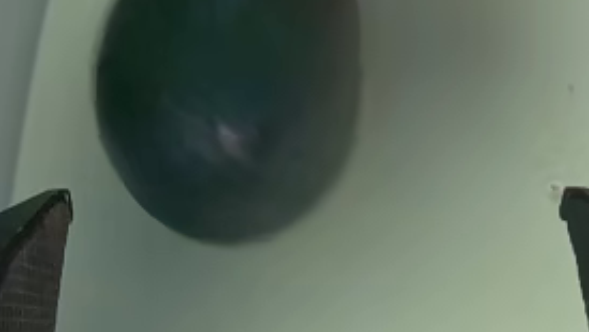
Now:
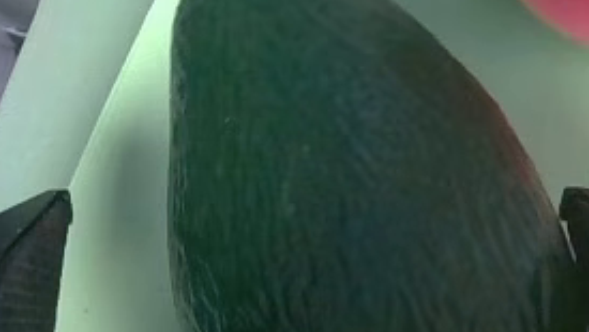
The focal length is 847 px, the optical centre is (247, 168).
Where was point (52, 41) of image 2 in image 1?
out of view
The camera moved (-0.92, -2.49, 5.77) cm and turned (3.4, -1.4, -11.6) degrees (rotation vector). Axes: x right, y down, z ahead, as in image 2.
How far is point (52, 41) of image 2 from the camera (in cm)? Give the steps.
Same point in image 1: out of view, so can't triangulate
Depth by eye ~ 15.5 cm
